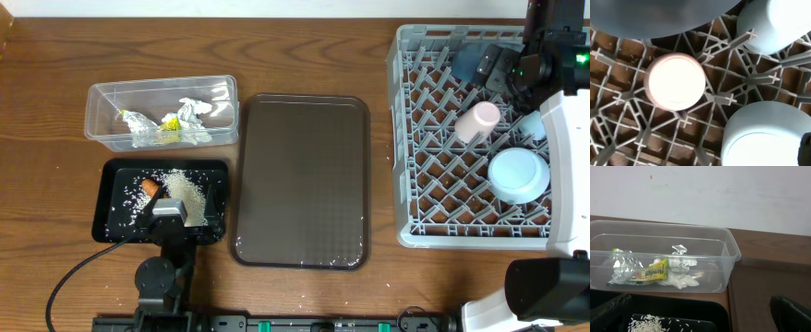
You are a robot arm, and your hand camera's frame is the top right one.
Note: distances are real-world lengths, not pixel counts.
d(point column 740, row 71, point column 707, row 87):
55 mm.
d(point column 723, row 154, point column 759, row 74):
125 mm.
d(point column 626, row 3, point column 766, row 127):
181 mm.
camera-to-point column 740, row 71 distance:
358 mm.
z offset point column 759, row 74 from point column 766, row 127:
89 mm.
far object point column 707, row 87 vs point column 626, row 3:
Point column 707, row 87.
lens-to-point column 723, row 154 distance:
284 mm.
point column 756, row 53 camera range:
353 mm.
